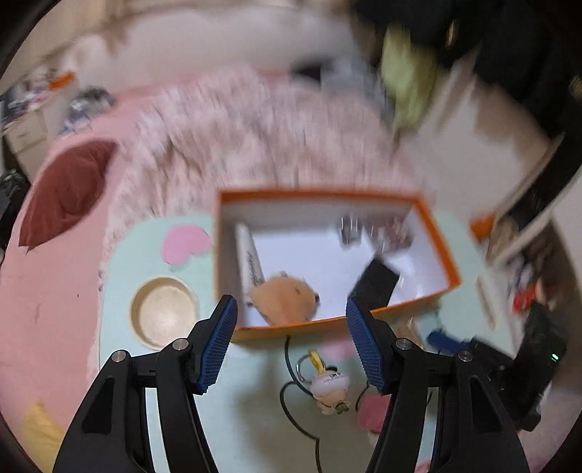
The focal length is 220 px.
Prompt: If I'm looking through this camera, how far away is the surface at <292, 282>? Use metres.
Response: roughly 0.201 m

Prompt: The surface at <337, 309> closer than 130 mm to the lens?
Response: no

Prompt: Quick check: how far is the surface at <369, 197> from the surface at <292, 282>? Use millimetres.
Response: roughly 127 mm

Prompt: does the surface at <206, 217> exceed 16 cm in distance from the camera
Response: yes

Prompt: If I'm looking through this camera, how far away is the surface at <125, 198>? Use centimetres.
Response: roughly 44.3 cm

